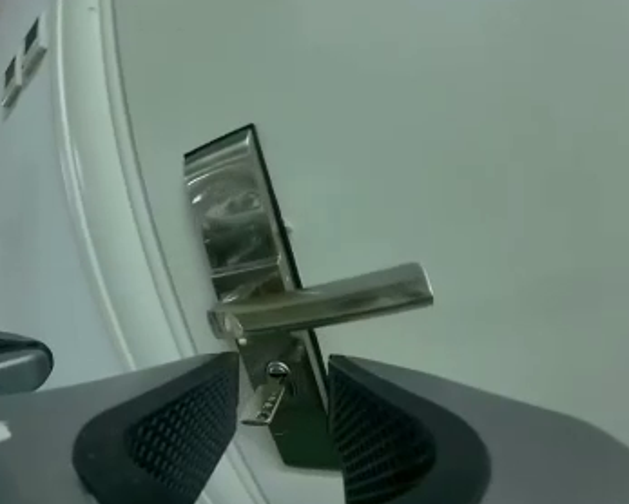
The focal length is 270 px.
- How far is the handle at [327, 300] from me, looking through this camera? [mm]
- In this image, the depth of the handle at [327, 300] is roughly 144 mm.
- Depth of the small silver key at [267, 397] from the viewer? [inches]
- From where the picture was taken, the small silver key at [267, 397] is about 8.3 in away.
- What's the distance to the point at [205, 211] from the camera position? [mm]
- From where the picture was taken, the point at [205, 211] is about 198 mm away.
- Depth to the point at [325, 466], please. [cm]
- The point at [325, 466] sits 24.1 cm from the camera.
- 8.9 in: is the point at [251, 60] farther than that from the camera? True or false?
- False
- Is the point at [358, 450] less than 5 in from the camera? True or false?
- True
